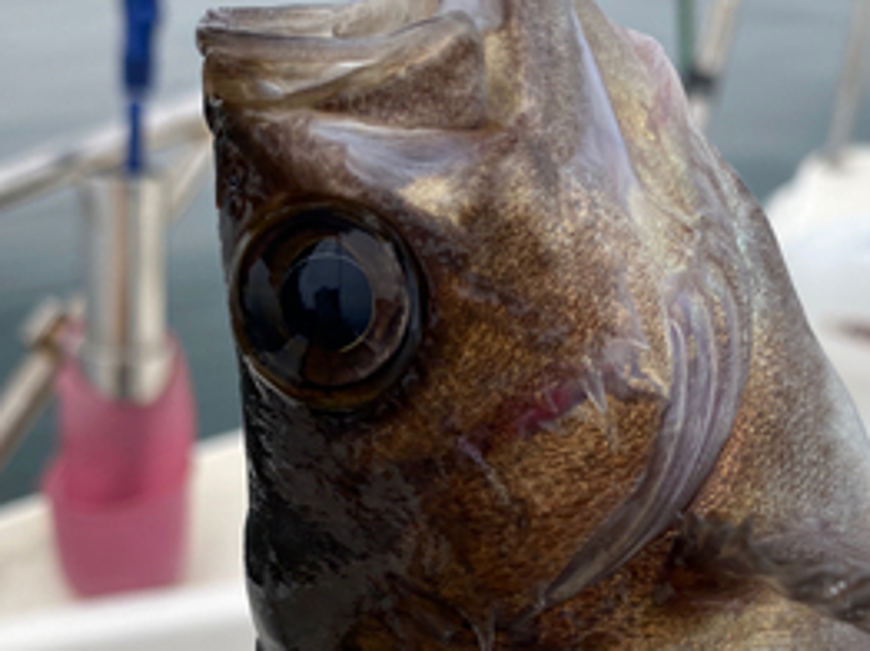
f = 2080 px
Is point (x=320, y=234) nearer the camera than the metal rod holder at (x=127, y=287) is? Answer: yes
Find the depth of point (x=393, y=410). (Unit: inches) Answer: 22.1 in
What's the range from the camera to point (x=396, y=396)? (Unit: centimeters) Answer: 56.1 cm
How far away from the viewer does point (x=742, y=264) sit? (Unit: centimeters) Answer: 57.0 cm
